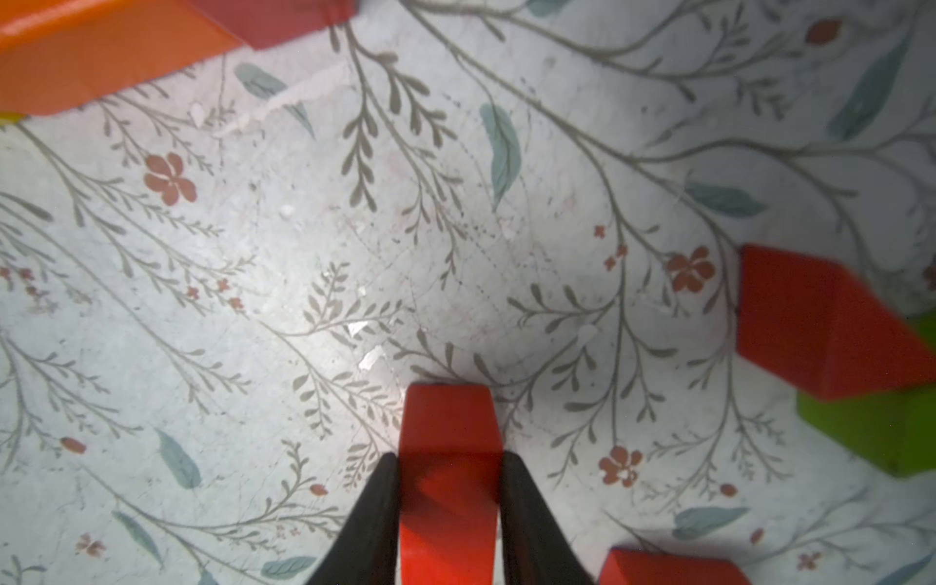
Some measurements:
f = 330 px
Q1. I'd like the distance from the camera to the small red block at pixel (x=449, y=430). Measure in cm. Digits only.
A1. 9.2

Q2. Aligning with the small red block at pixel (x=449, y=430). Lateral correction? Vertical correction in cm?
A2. left 0.2 and up 1.3

